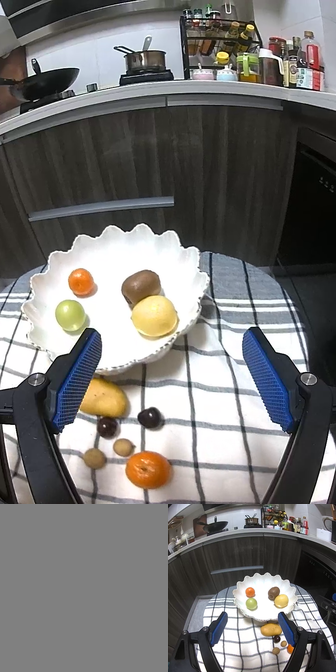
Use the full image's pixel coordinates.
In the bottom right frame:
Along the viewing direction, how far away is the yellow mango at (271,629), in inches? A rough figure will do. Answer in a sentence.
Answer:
Relative to the camera, the yellow mango at (271,629) sits at a depth of 9 in.
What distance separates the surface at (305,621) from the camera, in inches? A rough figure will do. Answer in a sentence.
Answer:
The surface at (305,621) is at a depth of 11 in.
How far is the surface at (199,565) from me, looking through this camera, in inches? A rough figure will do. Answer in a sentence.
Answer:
Seen from the camera, the surface at (199,565) lies at a depth of 28 in.
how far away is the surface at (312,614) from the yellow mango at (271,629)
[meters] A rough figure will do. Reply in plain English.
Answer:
Straight-line distance, the yellow mango at (271,629) to the surface at (312,614): 0.23 m.
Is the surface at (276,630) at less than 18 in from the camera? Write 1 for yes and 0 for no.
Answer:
1
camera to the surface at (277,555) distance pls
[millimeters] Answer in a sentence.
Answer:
The distance from the camera to the surface at (277,555) is 726 mm.
